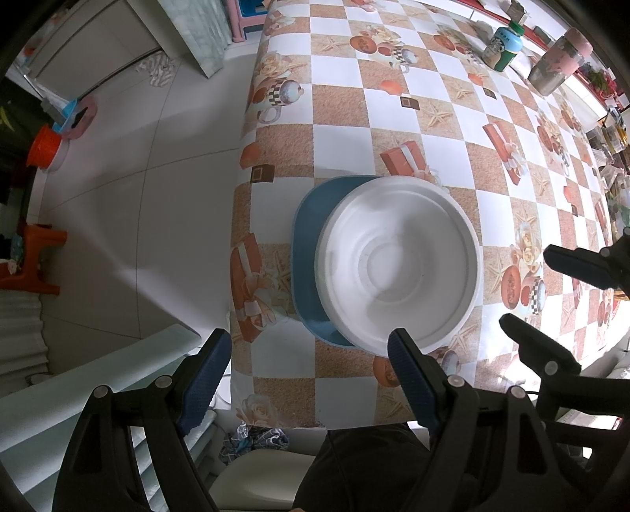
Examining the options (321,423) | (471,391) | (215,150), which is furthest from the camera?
(215,150)

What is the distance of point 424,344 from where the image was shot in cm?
15.8

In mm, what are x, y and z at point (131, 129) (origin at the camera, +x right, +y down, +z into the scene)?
(-937, -733, 854)

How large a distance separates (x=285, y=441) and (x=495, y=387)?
74.6 centimetres

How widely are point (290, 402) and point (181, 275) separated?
2.485 ft

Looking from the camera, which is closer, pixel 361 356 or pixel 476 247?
pixel 476 247

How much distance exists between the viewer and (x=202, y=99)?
83.6 centimetres

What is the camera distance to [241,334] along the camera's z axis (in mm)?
228

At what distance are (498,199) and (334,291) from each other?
24.1cm

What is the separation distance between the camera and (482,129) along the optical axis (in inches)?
8.75

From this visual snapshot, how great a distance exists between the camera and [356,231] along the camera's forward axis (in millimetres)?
187

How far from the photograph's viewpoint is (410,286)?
201 millimetres

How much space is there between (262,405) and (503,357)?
291 mm

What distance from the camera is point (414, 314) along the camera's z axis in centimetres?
18.6

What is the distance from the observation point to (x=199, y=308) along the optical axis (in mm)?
807

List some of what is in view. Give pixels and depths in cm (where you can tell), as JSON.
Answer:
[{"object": "checked tablecloth", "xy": [342, 106], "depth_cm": 23.1}, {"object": "jar", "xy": [559, 65]}, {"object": "bottle", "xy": [504, 49]}]

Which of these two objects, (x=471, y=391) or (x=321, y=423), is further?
(x=321, y=423)

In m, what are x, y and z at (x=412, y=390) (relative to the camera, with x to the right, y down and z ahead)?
(0.041, 0.049, 0.082)
